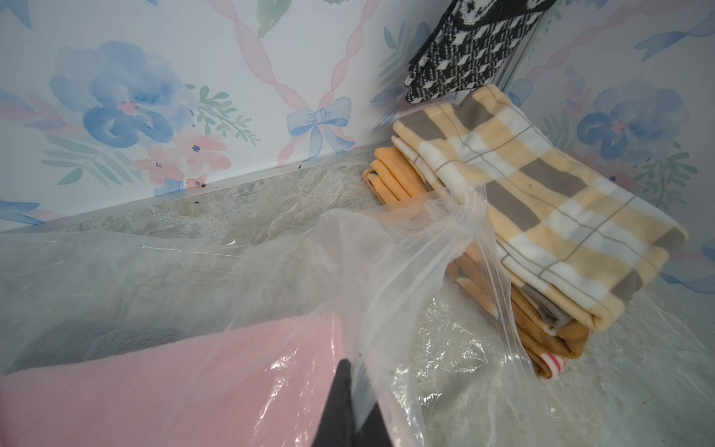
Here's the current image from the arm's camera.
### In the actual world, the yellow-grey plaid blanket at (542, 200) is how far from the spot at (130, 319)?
About 0.635 m

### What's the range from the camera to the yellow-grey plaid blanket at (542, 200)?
About 0.420 m

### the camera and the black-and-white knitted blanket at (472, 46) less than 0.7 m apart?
Yes

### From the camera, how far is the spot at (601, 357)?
About 0.367 m

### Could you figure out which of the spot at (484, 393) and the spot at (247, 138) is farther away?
The spot at (247, 138)

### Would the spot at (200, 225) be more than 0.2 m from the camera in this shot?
Yes

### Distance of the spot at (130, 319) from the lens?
About 0.325 m

